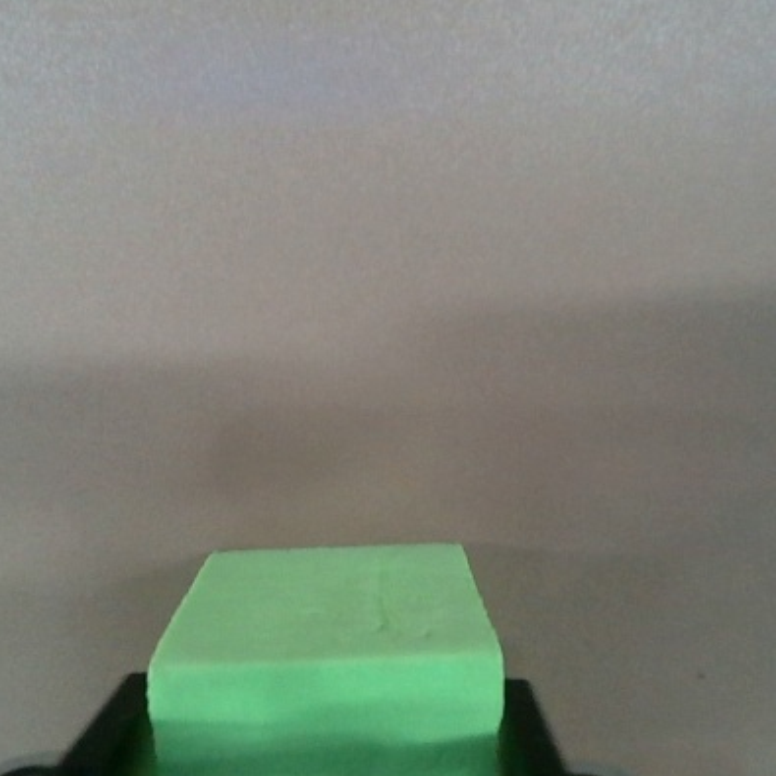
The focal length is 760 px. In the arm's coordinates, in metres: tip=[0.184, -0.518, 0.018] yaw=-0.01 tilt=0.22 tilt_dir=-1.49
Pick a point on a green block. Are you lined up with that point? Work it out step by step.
Green block: at (327, 680)
Going straight down, the gripper lands at: (327, 732)
Offset right in the picture ≈ 0.003 m
Offset up in the picture ≈ 0.034 m
Picture right, in the arm's axes = (cos(yaw), sin(yaw)) = (cos(-0.01), sin(-0.01)) = (1.000, -0.010)
Picture up, in the arm's axes = (-sin(yaw), cos(yaw)) = (0.010, 1.000)
Move = offset right × picture right + offset up × picture up = 0.003 × (1.000, -0.010) + 0.034 × (0.010, 1.000) = (0.003, 0.034) m
Goal = tip + move = (0.184, -0.518) + (0.003, 0.034) = (0.187, -0.484) m
Length of the move = √(0.003² + 0.034²) = 0.034 m
Lined up (within 0.02 m)? 0.034 ≥ 0.02, so no
